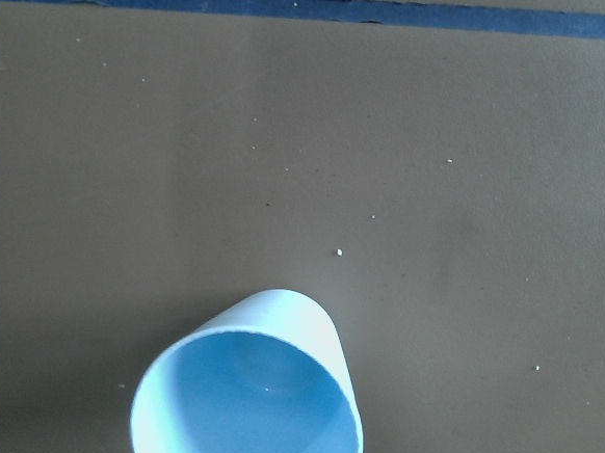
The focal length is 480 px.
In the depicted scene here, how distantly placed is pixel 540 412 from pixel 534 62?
0.163 metres

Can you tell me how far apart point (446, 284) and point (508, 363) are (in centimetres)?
4.9

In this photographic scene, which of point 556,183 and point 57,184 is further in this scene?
point 57,184

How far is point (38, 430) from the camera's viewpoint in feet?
0.856

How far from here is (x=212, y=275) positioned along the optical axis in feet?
0.780

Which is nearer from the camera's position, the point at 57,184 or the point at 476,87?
the point at 476,87

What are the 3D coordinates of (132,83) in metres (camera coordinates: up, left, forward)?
(0.068, 0.080, 0.228)

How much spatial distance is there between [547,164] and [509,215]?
2.7 cm

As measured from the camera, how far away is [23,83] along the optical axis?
0.234 m

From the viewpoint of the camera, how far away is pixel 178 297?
241 mm

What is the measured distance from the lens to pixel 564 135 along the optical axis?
212 millimetres

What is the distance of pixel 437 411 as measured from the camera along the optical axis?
0.236 m

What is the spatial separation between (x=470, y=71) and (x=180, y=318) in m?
0.180

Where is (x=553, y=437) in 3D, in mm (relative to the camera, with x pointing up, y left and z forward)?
(-103, -122, 231)

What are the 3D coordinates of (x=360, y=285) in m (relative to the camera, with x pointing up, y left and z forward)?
(-0.028, -0.028, 0.231)

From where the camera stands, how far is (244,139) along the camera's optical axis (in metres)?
0.226

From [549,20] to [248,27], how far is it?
130 mm

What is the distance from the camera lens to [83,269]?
24.5cm

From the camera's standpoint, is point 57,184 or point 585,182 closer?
point 585,182

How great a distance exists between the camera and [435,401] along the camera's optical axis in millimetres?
235

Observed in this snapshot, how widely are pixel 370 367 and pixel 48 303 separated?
0.169 meters
